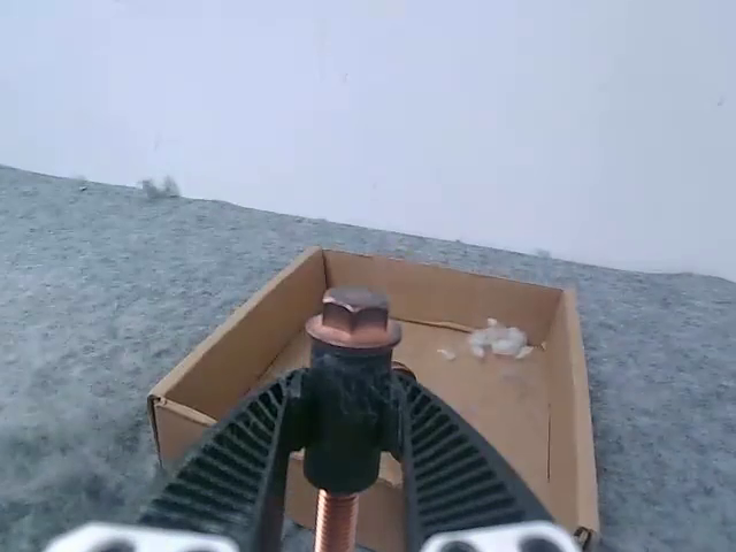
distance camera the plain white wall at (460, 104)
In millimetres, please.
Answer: 445 mm
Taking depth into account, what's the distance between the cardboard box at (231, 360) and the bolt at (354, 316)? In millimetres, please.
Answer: 161 mm
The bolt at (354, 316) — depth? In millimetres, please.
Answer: 112 mm
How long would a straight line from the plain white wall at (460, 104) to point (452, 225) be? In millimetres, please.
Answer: 111 mm
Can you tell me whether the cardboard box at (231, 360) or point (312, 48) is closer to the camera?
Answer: The cardboard box at (231, 360)
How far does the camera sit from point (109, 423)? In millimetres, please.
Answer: 232 mm
